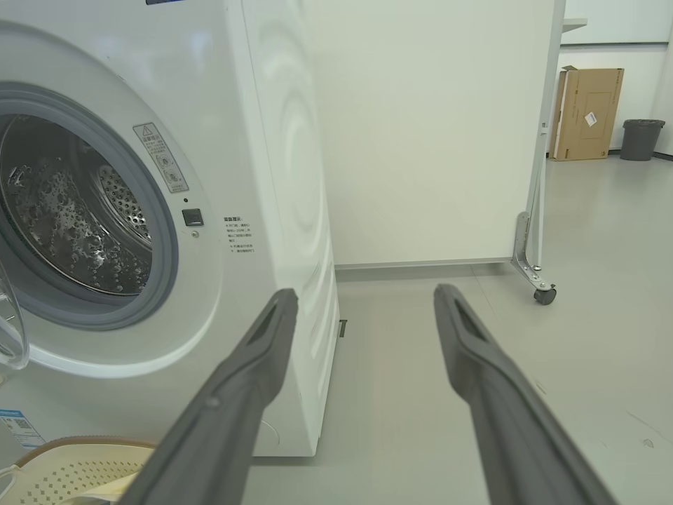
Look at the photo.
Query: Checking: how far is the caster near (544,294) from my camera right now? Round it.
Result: 37 inches
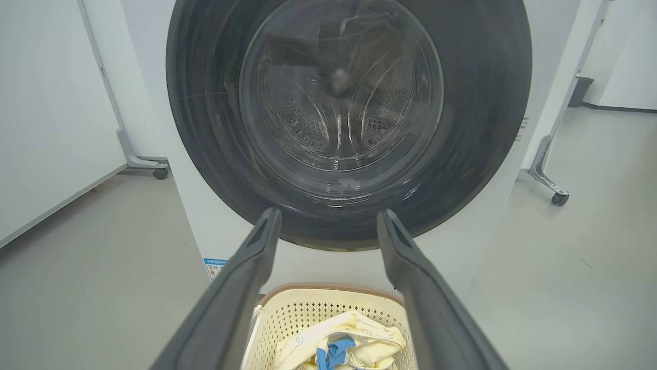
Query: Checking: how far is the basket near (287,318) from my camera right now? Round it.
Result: 19 inches
